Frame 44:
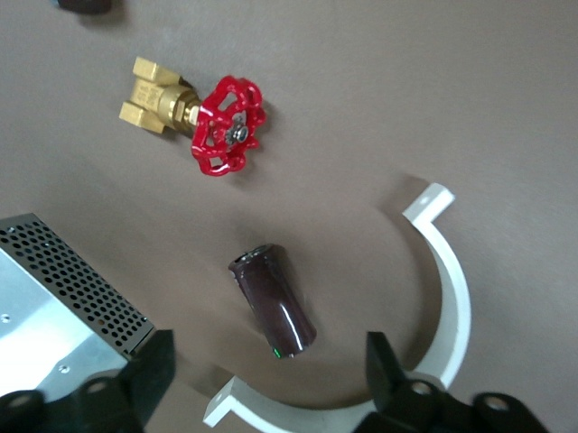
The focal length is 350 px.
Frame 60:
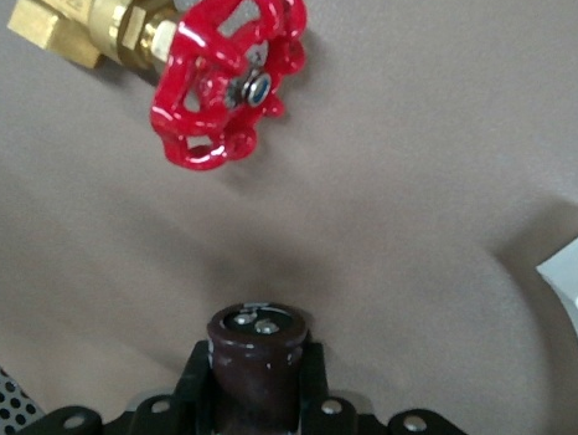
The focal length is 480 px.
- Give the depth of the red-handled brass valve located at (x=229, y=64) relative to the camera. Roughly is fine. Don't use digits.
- one hundred one millimetres
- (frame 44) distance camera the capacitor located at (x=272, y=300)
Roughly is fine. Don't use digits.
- two hundred millimetres
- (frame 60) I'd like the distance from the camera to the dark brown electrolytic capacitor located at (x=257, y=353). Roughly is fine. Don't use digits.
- one hundred thirty-three millimetres
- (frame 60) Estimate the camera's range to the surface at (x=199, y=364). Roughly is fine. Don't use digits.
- one hundred forty-five millimetres
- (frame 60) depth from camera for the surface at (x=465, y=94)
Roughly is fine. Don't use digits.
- one hundred forty-two millimetres
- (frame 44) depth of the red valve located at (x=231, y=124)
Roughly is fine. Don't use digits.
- one hundred sixty-three millimetres
